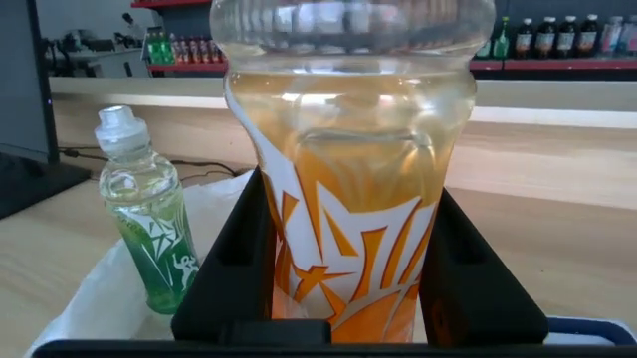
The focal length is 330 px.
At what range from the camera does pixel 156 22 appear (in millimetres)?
2080

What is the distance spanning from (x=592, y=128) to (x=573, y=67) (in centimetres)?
142.8

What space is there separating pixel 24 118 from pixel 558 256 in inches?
29.03

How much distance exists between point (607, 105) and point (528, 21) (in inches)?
58.47

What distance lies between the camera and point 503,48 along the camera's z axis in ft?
5.25

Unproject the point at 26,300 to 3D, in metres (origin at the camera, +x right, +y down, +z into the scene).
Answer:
(-0.315, 0.130, 0.348)

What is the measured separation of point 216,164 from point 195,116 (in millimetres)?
99

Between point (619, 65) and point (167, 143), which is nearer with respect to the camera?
point (167, 143)

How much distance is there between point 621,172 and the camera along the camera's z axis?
0.42 metres

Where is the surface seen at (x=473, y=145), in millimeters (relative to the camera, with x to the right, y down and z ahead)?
(220, -50, 466)

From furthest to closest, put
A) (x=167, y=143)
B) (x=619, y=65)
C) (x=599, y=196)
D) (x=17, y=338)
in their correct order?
(x=619, y=65)
(x=167, y=143)
(x=599, y=196)
(x=17, y=338)

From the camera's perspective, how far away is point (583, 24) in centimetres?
146.9

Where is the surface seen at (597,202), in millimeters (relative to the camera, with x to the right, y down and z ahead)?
(370, 29, 432)

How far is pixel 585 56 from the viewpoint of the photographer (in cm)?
149.8

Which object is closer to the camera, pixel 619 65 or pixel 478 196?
pixel 478 196

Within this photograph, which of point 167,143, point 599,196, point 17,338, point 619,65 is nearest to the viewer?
point 17,338

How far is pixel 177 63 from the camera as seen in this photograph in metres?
2.00

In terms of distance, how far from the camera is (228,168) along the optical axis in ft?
2.00

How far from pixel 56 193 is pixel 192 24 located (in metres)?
1.80

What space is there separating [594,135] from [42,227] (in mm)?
769

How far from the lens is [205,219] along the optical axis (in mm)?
373

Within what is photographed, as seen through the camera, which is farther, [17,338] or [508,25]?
[508,25]

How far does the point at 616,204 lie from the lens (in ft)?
1.40
